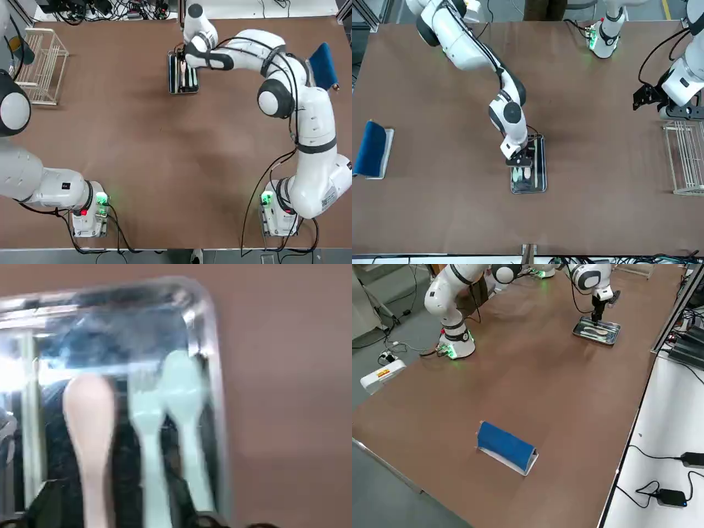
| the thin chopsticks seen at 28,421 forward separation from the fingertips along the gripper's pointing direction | 9.3 centimetres |
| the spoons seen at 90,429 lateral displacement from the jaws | left 2.5 centimetres |
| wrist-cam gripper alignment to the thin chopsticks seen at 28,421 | left 7.7 centimetres, then up 1.3 centimetres |
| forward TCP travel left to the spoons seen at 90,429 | 7.9 centimetres |
